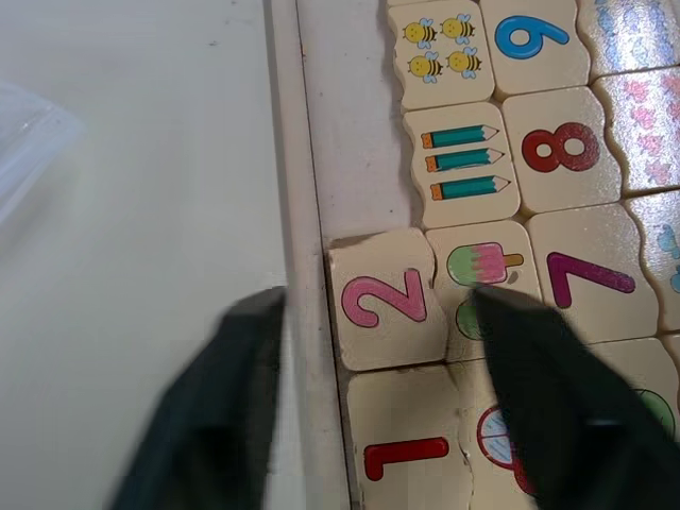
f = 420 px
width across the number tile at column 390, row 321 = 2.7 centimetres.
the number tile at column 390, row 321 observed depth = 11.0 centimetres.
